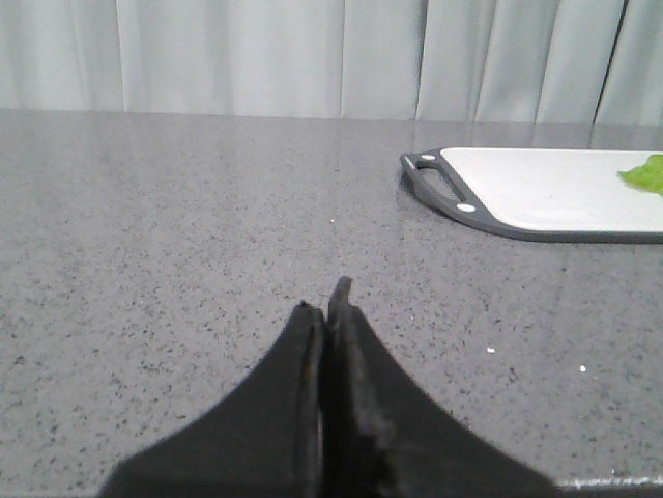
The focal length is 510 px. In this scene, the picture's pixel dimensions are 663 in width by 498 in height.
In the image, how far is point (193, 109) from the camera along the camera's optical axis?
75.0cm

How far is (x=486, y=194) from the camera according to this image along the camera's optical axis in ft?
1.495

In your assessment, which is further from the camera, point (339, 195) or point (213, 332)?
point (339, 195)

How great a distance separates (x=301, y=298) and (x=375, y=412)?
0.225 metres

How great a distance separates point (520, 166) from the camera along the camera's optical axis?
21.35 inches

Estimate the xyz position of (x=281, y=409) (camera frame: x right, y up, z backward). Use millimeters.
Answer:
(-7, -26, -74)

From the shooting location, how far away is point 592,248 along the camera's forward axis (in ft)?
1.238

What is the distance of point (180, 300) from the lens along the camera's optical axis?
0.292 meters

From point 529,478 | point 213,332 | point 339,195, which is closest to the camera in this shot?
point 529,478

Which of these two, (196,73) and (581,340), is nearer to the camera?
(581,340)

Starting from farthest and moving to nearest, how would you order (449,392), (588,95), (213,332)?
(588,95)
(213,332)
(449,392)

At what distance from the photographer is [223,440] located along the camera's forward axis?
64mm

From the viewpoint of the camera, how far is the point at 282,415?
72 mm

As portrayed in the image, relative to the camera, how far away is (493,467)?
0.062 metres

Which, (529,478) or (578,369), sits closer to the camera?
(529,478)

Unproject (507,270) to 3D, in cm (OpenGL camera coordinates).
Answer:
(11.6, -2.9, -33.9)

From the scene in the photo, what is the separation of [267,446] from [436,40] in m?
0.738

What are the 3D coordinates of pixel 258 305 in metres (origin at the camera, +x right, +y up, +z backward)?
(-0.042, -0.045, -0.289)

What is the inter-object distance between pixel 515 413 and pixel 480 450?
0.564ft

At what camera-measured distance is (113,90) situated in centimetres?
73.2

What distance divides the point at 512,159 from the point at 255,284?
1.220ft

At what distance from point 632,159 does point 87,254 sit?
0.568m

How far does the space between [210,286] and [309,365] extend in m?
0.223
